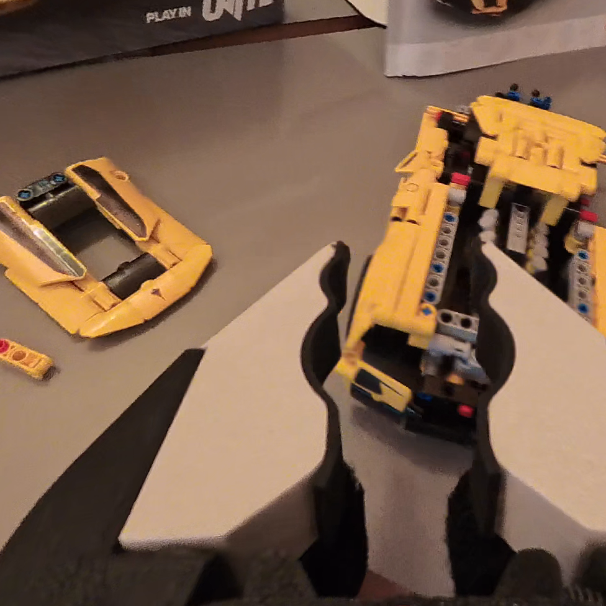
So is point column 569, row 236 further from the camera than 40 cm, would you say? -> no
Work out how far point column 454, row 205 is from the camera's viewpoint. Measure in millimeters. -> about 229 mm
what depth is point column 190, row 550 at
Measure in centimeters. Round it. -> about 7 cm
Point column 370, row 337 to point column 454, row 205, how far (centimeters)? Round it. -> about 8 cm
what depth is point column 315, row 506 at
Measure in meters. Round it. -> about 0.07 m
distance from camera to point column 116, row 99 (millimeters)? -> about 340 mm
